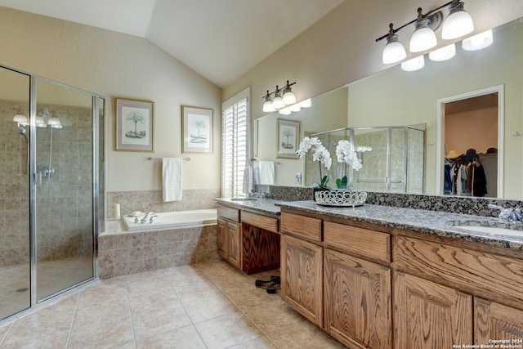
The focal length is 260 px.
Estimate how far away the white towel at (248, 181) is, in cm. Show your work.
Opposite edges: (248, 163), (247, 194)
Physical size ~ 37.8 cm
Size in pixels = sqrt((248 - 247)**2 + (194 - 163)**2) = 31 px
Depth = focal length * physical size / size in pixels = 260 * 37.8 / 31 = 317.0 cm
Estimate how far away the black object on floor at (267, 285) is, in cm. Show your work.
Opposite edges: (254, 284), (280, 284)
Physical size ~ 25.1 cm
Size in pixels = 280 - 254 = 26 px
Depth = focal length * physical size / size in pixels = 260 * 25.1 / 26 = 251.0 cm
